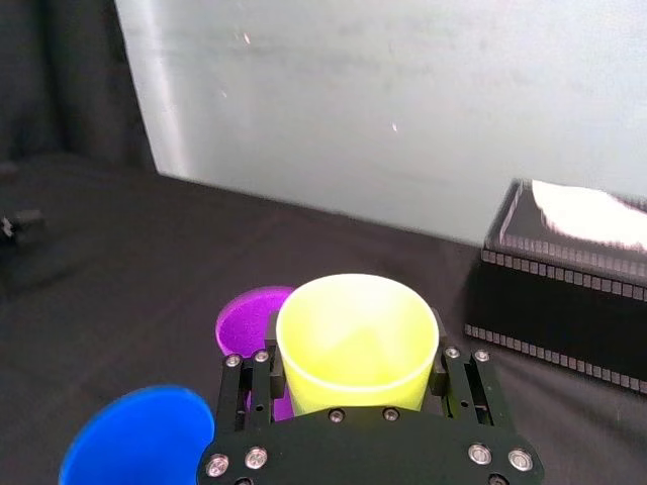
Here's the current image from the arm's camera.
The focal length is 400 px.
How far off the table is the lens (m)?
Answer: 0.25 metres
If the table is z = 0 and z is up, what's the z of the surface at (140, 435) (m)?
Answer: 0.06 metres
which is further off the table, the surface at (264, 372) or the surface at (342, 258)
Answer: The surface at (264, 372)
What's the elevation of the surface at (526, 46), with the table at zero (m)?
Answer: 0.17 metres
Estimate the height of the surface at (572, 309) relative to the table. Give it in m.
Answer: 0.06 metres
